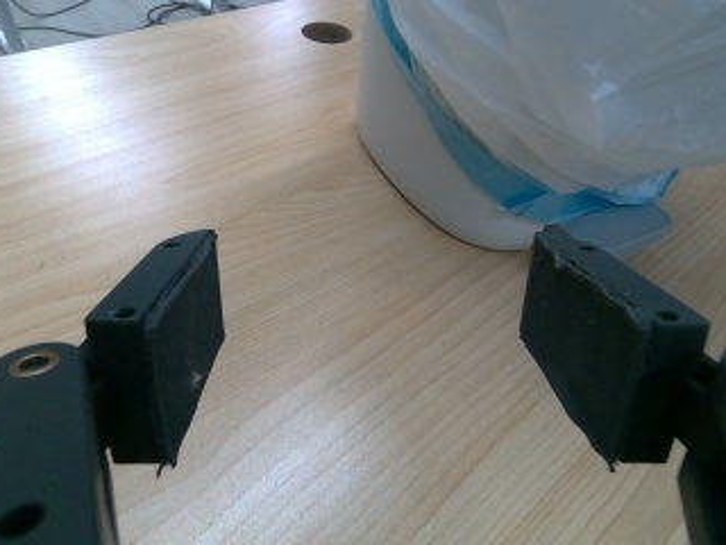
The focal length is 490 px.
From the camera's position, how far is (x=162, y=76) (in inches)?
15.04

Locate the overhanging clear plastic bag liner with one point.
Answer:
(631, 78)

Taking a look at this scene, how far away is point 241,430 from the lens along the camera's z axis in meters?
0.201

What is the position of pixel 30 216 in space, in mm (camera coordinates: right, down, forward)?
(-185, -31, 265)

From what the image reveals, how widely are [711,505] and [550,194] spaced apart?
19.6cm

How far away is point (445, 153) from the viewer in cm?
26.3

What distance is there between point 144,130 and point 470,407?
276 mm

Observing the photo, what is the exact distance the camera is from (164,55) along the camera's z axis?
40.5 cm

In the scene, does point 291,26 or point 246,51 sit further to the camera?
point 291,26

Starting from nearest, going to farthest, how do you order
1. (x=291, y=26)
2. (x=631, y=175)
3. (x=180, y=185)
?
(x=631, y=175), (x=180, y=185), (x=291, y=26)

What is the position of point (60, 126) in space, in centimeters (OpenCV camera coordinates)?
(-20.5, -9.9, 32.3)

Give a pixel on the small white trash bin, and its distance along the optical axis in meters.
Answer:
(429, 171), 0.281 meters

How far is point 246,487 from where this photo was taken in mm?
187

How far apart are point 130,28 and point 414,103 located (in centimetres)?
189.1

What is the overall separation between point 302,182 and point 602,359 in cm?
25.4

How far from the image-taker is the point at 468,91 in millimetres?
202

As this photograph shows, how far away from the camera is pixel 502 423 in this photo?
8.62 inches

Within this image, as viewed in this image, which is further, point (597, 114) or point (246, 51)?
point (246, 51)

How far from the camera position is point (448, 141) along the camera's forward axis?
0.255 metres
